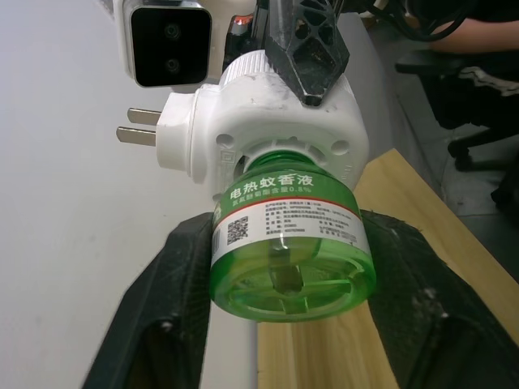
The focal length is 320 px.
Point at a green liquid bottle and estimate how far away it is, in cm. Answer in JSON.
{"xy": [293, 261], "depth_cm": 6.8}
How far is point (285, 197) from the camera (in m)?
0.073
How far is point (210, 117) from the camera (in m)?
0.102
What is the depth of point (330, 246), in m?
0.068
